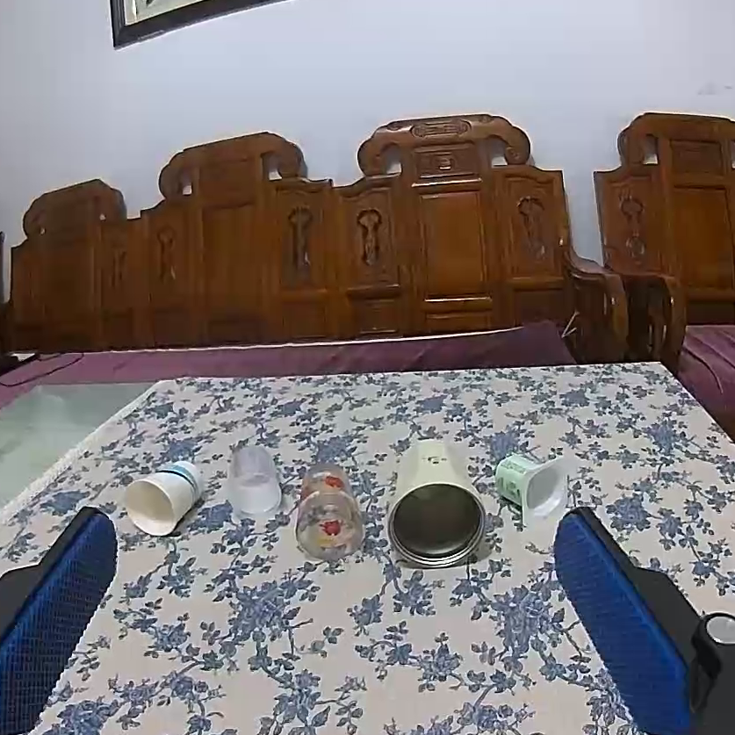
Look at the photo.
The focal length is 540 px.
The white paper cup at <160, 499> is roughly 2.4 inches across.
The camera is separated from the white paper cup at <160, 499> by 22.2 inches.
